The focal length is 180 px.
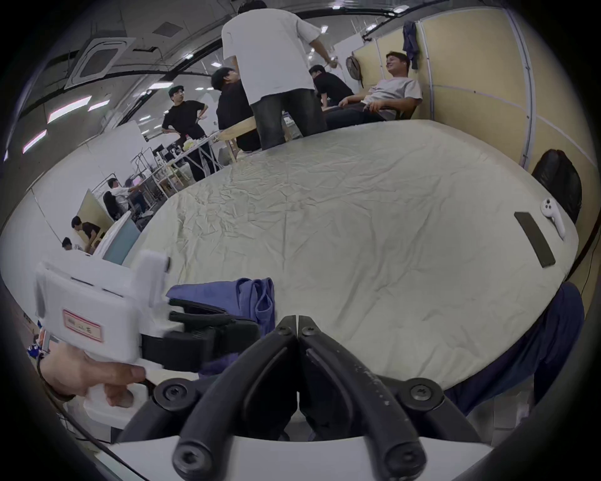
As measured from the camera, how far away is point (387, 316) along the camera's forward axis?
21.6 cm

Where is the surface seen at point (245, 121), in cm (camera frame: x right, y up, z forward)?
(-39.0, 84.4, 102.8)

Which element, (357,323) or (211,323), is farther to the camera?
(357,323)

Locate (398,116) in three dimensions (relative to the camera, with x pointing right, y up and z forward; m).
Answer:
(0.798, 1.011, 1.067)

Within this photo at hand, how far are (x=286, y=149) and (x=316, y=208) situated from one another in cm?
61.7

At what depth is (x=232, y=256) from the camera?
0.40 m

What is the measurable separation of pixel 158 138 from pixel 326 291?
8.50m

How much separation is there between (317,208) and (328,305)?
246mm

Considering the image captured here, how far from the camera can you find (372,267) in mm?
276

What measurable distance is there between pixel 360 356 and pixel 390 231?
227 mm

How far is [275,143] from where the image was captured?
3.286 ft

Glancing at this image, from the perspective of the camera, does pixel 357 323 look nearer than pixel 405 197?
Yes

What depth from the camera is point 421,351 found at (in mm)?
167

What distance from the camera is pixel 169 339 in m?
0.10

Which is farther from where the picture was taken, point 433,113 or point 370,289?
point 433,113

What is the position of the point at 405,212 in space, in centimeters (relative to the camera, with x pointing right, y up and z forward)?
(22.0, 6.0, 32.9)

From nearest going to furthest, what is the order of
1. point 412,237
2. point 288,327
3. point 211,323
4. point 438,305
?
1. point 288,327
2. point 211,323
3. point 438,305
4. point 412,237

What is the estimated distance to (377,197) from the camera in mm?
387

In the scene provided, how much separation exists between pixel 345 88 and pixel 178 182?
4.12 m

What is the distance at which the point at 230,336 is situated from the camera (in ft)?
0.49

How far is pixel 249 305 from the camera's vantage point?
252mm

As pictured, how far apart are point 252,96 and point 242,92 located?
448 millimetres

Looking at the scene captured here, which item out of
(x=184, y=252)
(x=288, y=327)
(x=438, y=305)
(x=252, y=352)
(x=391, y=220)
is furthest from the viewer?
(x=184, y=252)
